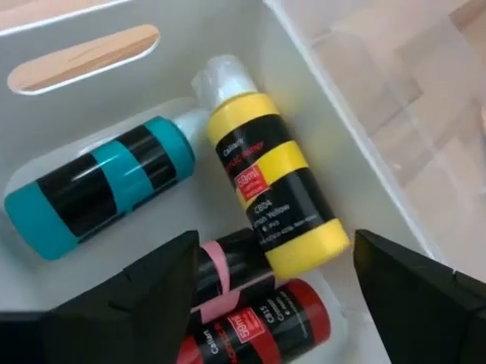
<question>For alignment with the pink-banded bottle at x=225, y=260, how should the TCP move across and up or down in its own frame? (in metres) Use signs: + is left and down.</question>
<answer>[0.021, 0.025]</answer>
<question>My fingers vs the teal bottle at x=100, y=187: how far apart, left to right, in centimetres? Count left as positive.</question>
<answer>7.0</answer>
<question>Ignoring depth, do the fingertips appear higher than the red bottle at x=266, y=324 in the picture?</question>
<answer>yes</answer>
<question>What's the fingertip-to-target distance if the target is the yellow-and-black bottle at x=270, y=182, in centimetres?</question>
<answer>3.0</answer>
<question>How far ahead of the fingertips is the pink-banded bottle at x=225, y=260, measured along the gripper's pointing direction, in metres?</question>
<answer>0.029</answer>
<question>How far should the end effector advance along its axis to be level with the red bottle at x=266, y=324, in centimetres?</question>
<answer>2.1</answer>
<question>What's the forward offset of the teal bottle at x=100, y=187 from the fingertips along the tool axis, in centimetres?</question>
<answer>2.6</answer>
